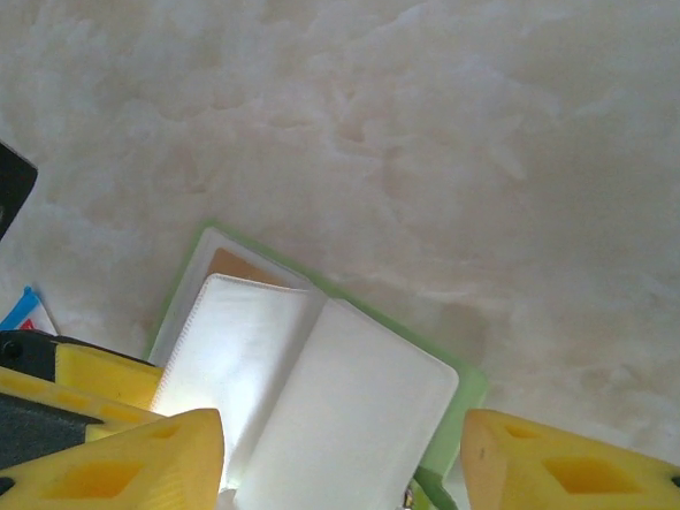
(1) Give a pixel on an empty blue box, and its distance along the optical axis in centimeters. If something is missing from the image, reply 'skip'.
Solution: skip
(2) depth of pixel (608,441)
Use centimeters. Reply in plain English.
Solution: The estimated depth of pixel (608,441) from the camera is 15.4 centimeters.
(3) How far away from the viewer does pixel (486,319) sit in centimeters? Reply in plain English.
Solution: Pixel (486,319) appears at a camera distance of 17.4 centimeters.
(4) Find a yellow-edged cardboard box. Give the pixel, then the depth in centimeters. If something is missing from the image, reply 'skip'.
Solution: skip
